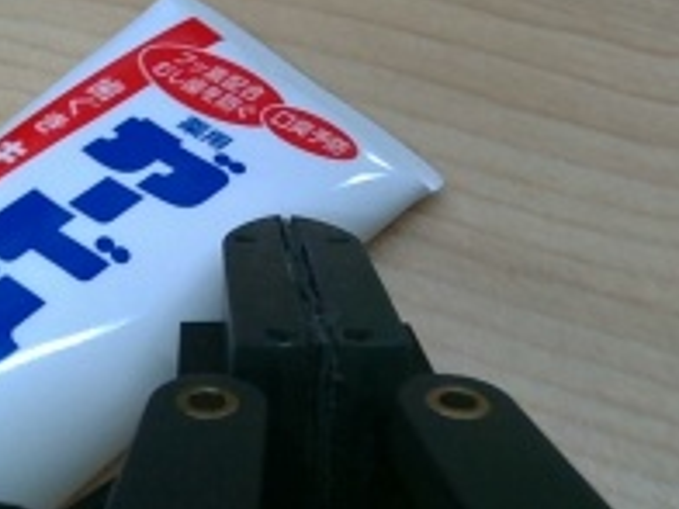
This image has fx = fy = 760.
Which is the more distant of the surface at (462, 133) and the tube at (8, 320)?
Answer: the surface at (462, 133)
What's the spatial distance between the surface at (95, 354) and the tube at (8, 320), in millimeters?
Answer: roughly 14mm
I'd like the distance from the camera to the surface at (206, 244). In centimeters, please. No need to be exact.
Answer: roughly 10cm
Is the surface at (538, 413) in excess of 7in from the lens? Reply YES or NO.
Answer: NO
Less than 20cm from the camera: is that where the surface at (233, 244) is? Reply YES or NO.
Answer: YES
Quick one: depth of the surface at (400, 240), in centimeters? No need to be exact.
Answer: roughly 12cm
